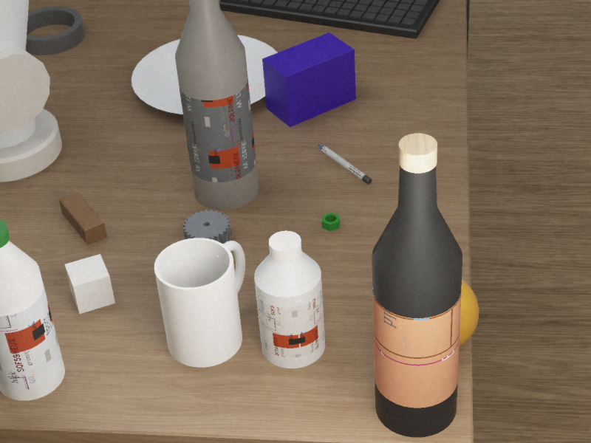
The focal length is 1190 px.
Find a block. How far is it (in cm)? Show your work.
Position in the image: (309, 79)
Opposite edges: (265, 97), (354, 61)
Apparent size = sqrt((354 - 265)^2 + (97 - 61)^2) = 96 px
True size: about 12.0 cm
Distance from the camera = focal length * true size / apparent size = 1190 * 12.0 / 96 = 148.8 cm
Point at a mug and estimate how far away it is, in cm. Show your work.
Position in the image: (203, 309)
Opposite edges: (199, 238), (199, 367)
Apparent size = 367 - 238 = 129 px
True size: about 12.7 cm
Distance from the camera = focal length * true size / apparent size = 1190 * 12.7 / 129 = 117.2 cm
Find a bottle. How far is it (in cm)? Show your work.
Position in the image: (289, 303)
Opposite edges: (257, 302), (322, 297)
Apparent size = sqrt((322 - 257)^2 + (302 - 297)^2) = 65 px
True size: about 6.2 cm
Distance from the camera = focal length * true size / apparent size = 1190 * 6.2 / 65 = 113.5 cm
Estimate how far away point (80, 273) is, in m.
1.23
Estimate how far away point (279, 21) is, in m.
1.70
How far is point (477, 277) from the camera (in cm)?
222.0
